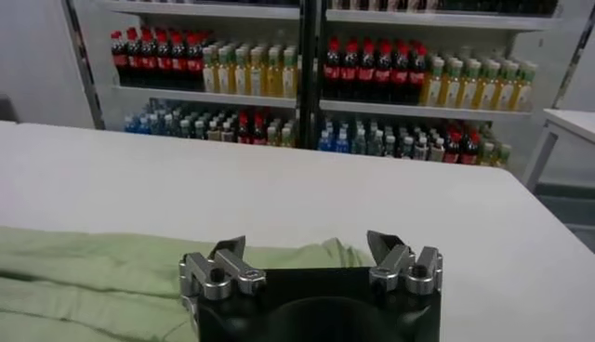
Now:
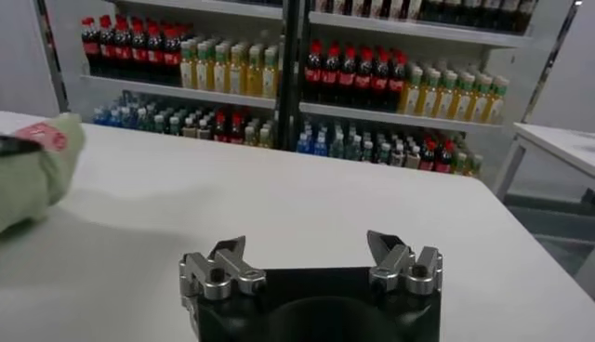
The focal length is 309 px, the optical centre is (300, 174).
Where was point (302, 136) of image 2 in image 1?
[324, 133]
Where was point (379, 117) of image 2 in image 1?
[401, 111]
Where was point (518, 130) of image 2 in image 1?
[548, 116]
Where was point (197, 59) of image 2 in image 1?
[218, 63]
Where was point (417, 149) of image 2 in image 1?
[441, 141]
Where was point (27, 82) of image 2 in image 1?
[63, 95]
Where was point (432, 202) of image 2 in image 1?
[458, 194]
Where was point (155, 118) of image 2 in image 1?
[181, 123]
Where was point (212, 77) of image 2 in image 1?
[233, 80]
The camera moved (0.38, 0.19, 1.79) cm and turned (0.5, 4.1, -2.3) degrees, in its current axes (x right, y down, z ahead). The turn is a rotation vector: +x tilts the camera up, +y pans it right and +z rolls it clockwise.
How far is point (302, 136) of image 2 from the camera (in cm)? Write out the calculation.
In image 1: (324, 133)
Lens distortion: small
With the camera's turn undone = (324, 133) rotated by (-0.5, -4.1, 2.3) degrees = (303, 136)
Parallax in x = 303 - 302 = 1 px, too small to triangulate
Depth: about 141.3 cm
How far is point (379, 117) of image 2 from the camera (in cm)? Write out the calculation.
In image 1: (401, 111)
Lens distortion: small
With the camera's turn undone = (401, 111) rotated by (-0.5, -4.1, 2.3) degrees = (379, 119)
Parallax in y = 119 - 117 = 2 px, too small to triangulate
Depth: about 132.0 cm
